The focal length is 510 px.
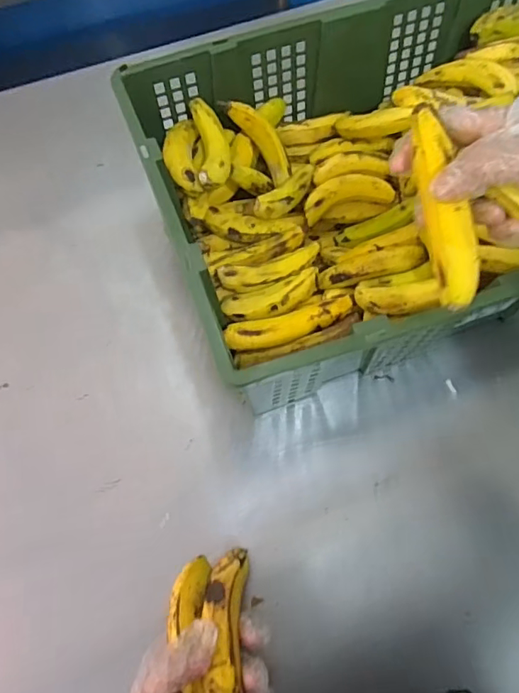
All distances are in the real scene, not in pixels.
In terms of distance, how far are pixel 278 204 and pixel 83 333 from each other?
0.901ft

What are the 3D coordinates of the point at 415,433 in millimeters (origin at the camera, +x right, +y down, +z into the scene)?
(161, 90, 531)

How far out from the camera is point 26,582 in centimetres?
47.9

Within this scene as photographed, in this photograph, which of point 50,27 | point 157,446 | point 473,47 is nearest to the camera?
point 157,446

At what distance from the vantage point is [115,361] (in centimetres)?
58.2

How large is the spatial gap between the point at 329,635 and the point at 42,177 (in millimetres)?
656

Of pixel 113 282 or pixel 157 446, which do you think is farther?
pixel 113 282

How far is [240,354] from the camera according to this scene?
0.496 meters

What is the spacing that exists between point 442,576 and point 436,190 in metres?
0.353

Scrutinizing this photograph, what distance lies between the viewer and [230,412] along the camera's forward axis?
0.549 metres

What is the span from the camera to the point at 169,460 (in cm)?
52.7

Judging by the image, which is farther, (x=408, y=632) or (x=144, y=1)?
(x=144, y=1)

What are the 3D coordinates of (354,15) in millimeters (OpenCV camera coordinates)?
(108, -373, 579)

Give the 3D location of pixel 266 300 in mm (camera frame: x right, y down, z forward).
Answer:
(7, -46, 513)

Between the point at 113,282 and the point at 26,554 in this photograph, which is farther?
the point at 113,282

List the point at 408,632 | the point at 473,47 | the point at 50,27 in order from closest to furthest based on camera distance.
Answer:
the point at 408,632
the point at 473,47
the point at 50,27

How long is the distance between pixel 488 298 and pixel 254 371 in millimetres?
204

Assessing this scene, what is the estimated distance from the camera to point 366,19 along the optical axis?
58.6 cm

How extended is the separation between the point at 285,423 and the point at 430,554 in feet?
0.614

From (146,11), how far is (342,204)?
172.5 centimetres

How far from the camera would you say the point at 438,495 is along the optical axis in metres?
0.506

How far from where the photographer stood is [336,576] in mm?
486

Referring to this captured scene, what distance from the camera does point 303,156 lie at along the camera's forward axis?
0.647 m
